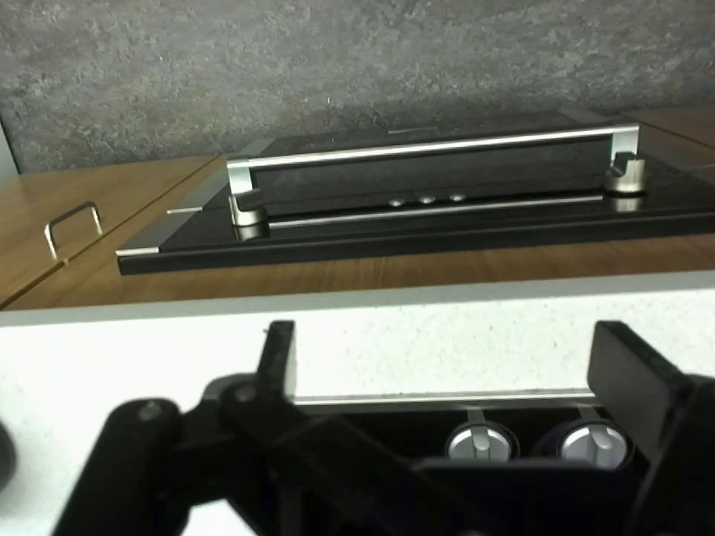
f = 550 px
depth of the spot at pixel [385, 43]: 114.5 cm
the spot at pixel [532, 378] z distance from camera: 37.1 cm
the spot at pixel [69, 478] distance to camera: 43.4 cm
camera range to the spot at pixel [323, 353]: 37.5 cm
distant one of the spot at pixel [336, 121], the spot at pixel [132, 502]: the spot at pixel [336, 121]
estimated 3D distance, the spot at pixel [608, 487] to the spot at pixel [532, 378]: 29.2 cm
distance camera to the spot at pixel [608, 487]: 9.2 cm
